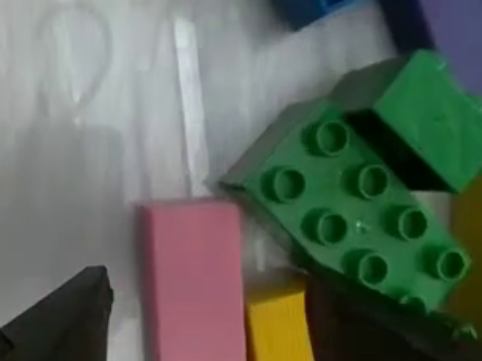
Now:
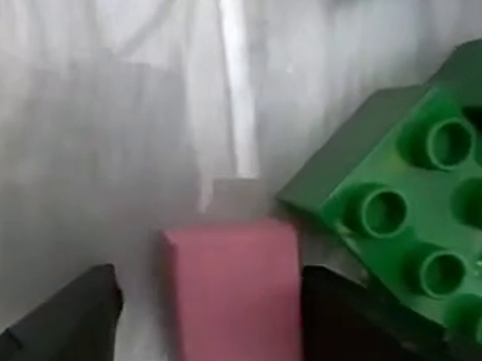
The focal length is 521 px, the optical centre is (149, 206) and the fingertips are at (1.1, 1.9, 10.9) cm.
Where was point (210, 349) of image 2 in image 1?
[175, 288]
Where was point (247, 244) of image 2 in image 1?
[201, 212]
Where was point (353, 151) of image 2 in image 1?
[270, 145]
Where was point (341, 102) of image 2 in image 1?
[265, 112]
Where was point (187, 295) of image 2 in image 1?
[158, 251]
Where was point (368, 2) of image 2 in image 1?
[279, 43]
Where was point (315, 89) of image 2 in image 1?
[245, 103]
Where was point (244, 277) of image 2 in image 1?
[198, 232]
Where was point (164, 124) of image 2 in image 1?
[137, 128]
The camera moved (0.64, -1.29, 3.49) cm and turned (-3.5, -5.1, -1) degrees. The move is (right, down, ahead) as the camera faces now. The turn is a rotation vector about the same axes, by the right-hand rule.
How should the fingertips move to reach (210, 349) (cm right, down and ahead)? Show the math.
In image 1: (175, 288)
Lens distortion: small
With the camera's turn undone = (175, 288) rotated by (3.5, 5.1, 1) degrees = (220, 257)
Parallax in y = 257 - 349 = -92 px
Pixels from centre = 257 - 206 = 51 px
Depth = (focal length · move down - pixels from centre · move ahead) / parallax = (521 · (-1.29) - 51 · 3.49) / (-92) = (-672.09 - 177.99) / (-92) = -850.08 / (-92) = 9.2 cm
Right of the camera = (x - centre x) · depth / focal length = (210 - 149) · 9.2 / 521 = 1.1 cm
Down from the camera = (y - centre y) · depth / focal length = (349 - 206) · 9.2 / 521 = 2.5 cm
Offset = (right, down, depth) - fingertips = (1.1, 2.5, 9.2) - (1.1, 1.9, 10.9) = (0.0, 0.6, -1.7) cm
Between the fingers? yes
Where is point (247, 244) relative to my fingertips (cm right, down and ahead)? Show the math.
In image 1: (201, 212)
Lens distortion: small
With the camera's turn undone = (201, 212) rotated by (3.5, 5.1, 1) degrees = (249, 181)
Parallax in y = 181 - 244 = -63 px
Pixels from centre = 181 - 206 = -25 px
Depth = (focal length · move down - pixels from centre · move ahead) / parallax = (521 · (-1.29) - (-25) · 3.49) / (-63) = (-672.09 - (-87.25)) / (-63) = -584.84 / (-63) = 9.3 cm
Right of the camera = (x - centre x) · depth / focal length = (247 - 149) · 9.3 / 521 = 1.7 cm
Down from the camera = (y - centre y) · depth / focal length = (244 - 206) · 9.3 / 521 = 0.7 cm
Offset = (right, down, depth) - fingertips = (1.7, 0.7, 9.3) - (1.1, 1.9, 10.9) = (0.6, -1.2, -1.6) cm
Between the fingers? maybe
